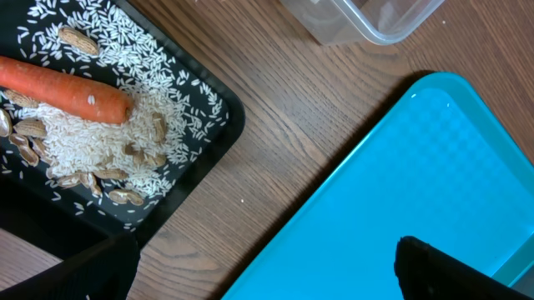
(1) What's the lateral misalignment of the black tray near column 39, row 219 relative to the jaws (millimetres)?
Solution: Close to 188mm left.
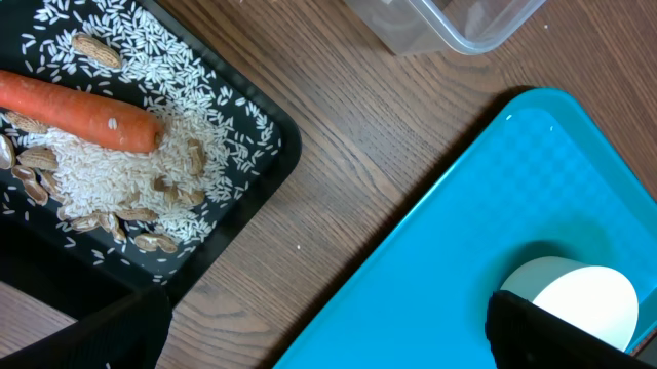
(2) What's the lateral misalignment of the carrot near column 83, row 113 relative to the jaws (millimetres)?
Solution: Close to 146mm left.
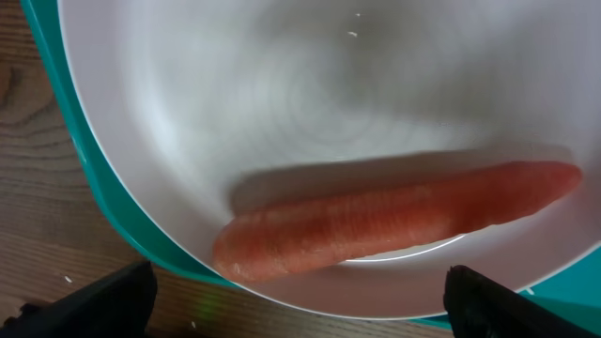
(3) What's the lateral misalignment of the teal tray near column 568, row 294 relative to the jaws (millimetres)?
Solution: Close to 113mm right.
